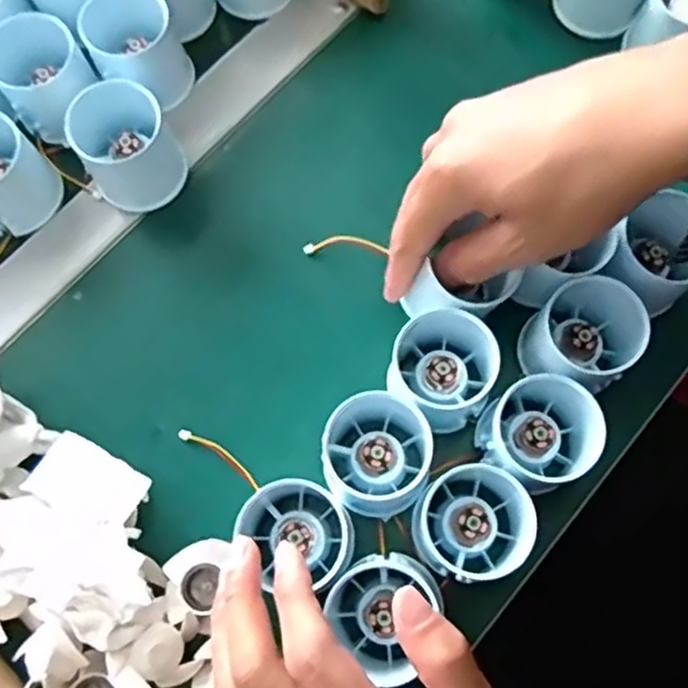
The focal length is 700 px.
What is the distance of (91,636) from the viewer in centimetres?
31.7

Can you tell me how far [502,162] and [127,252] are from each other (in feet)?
0.777

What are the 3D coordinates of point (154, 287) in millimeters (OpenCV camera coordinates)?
(-110, -33, 412)

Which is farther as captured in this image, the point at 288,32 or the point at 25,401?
the point at 288,32

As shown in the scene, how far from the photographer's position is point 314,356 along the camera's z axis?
1.305ft

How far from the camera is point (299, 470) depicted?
1.230 feet

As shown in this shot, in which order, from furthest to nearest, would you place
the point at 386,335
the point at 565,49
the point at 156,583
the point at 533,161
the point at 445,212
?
the point at 565,49 → the point at 386,335 → the point at 156,583 → the point at 445,212 → the point at 533,161

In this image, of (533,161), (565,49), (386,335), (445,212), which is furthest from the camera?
(565,49)

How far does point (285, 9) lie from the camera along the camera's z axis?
18.23 inches

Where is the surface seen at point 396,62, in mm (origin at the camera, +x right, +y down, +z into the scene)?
(35, -185, 465)

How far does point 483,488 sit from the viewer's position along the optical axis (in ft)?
1.205

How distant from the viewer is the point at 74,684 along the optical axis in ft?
1.087

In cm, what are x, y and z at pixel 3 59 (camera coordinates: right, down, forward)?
(-19.8, -16.6, 41.7)

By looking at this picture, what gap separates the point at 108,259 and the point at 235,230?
7.6cm

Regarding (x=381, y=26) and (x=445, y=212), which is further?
(x=381, y=26)

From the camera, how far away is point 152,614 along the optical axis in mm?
337

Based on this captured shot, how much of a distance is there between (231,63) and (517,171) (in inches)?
9.92

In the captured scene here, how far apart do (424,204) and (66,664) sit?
0.269m

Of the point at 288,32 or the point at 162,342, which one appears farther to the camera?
the point at 288,32

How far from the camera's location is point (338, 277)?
40.8cm

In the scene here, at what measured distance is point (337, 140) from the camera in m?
0.454

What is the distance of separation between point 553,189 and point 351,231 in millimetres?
158

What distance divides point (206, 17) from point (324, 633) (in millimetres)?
390
